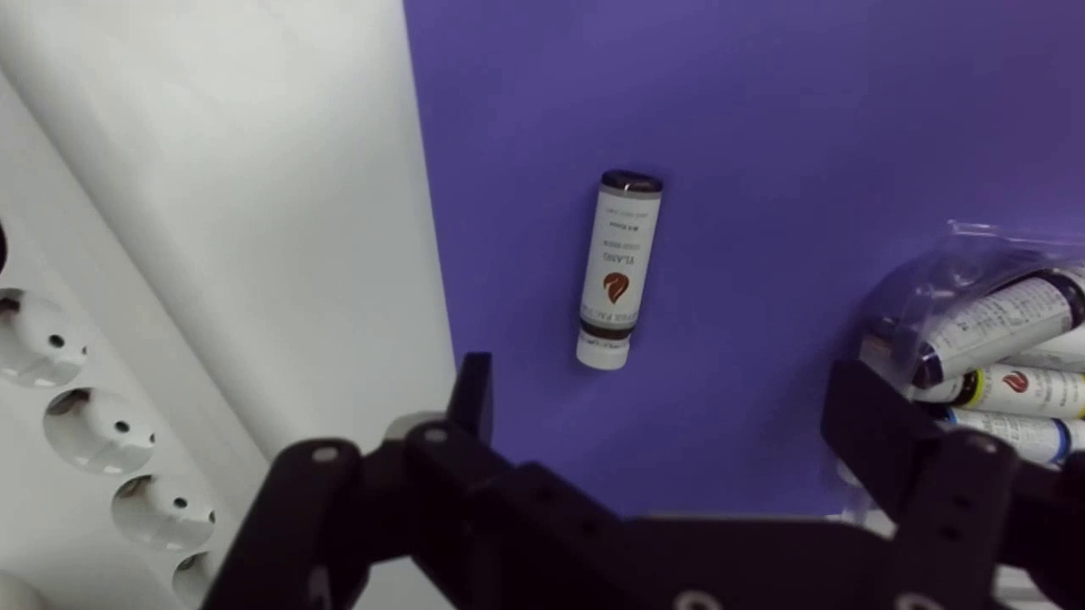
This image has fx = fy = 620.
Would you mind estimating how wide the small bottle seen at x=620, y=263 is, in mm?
24 mm

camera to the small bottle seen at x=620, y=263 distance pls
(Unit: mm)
240 mm

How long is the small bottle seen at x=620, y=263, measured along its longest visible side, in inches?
3 in

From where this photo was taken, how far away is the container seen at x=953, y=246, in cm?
27 cm

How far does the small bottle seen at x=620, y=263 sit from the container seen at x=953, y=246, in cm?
15 cm

